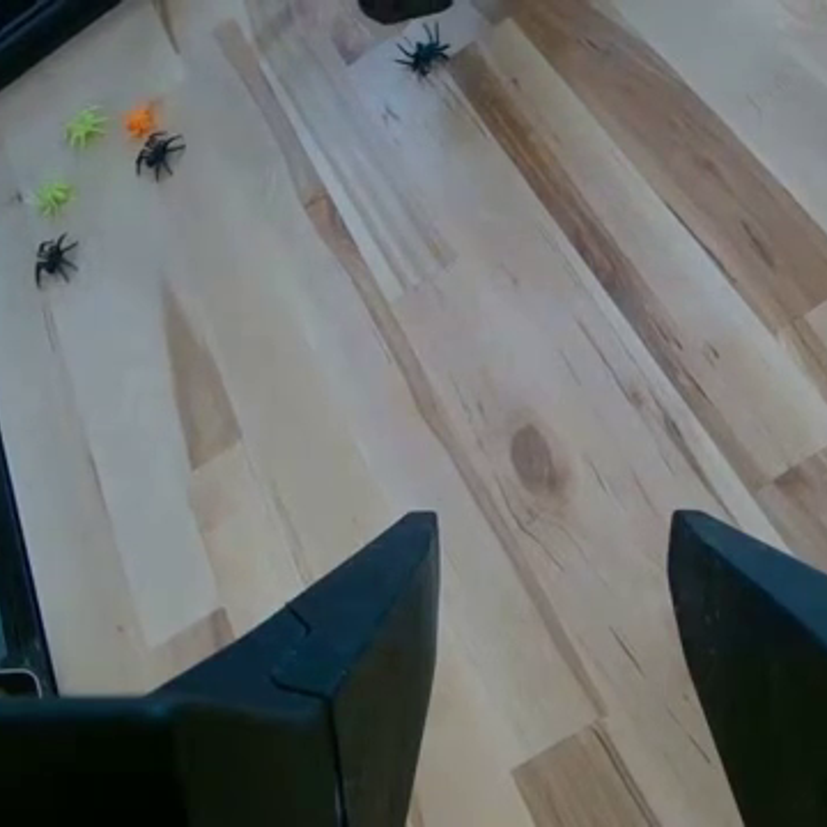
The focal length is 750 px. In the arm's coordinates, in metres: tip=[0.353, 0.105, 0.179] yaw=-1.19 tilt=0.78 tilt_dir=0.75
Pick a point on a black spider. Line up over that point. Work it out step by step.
Black spider: pixel (161, 145)
Spot straight below the gripper: (696, 630)
Offset right in the picture ≈ -0.289 m
Offset up in the picture ≈ 0.289 m
Picture right, in the arm's axes = (cos(yaw), sin(yaw)) = (cos(-1.19), sin(-1.19)) = (0.372, -0.928)
Picture up, in the arm's axes = (-sin(yaw), cos(yaw)) = (0.928, 0.372)
Move = offset right × picture right + offset up × picture up = -0.289 × (0.372, -0.928) + 0.289 × (0.928, 0.372) = (0.161, 0.376) m
Goal = tip + move = (0.353, 0.105) + (0.161, 0.376) = (0.514, 0.481) m
Distance to move = √(0.161² + 0.376²) = 0.409 m
Lined up already (within 0.02 m)? 0.409 ≥ 0.02, so no
